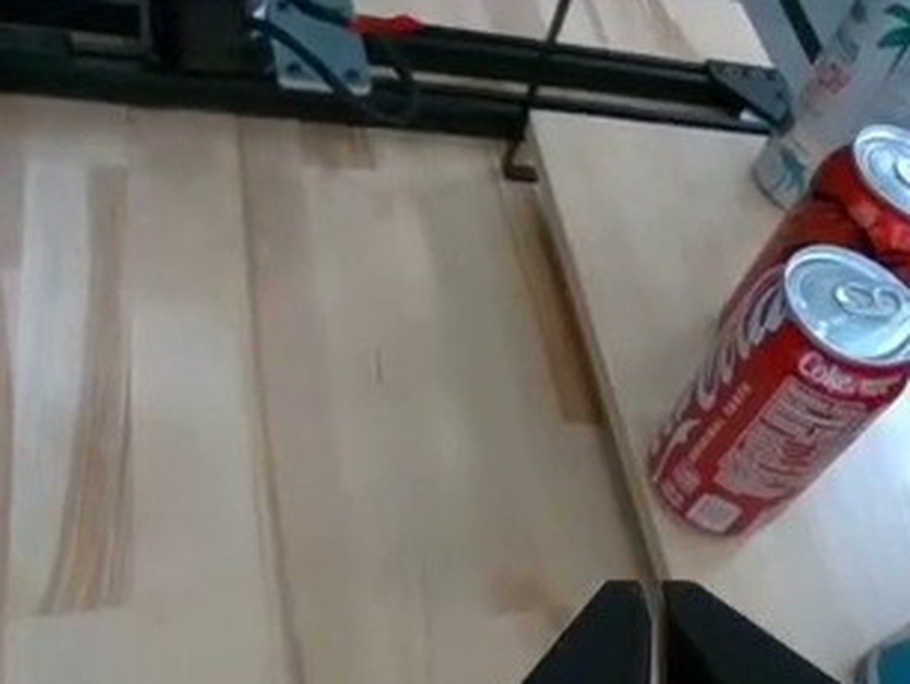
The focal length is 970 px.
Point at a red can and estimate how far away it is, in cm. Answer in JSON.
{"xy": [804, 373], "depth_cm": 32.9}
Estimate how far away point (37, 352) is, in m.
0.41
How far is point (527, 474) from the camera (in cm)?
46.0
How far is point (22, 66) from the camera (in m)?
0.47
